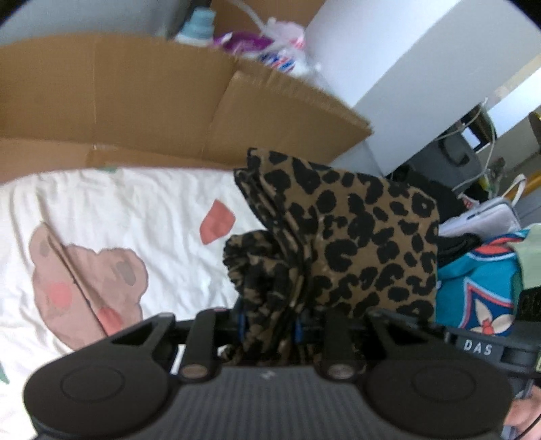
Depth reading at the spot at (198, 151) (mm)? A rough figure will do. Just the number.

390

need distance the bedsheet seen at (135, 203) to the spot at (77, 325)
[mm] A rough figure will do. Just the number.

189

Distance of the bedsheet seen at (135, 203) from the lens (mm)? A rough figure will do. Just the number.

329

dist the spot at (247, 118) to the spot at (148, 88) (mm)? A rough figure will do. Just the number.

145

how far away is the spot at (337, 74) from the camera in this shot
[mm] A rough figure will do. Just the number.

363

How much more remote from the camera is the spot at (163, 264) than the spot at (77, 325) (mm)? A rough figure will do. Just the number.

89

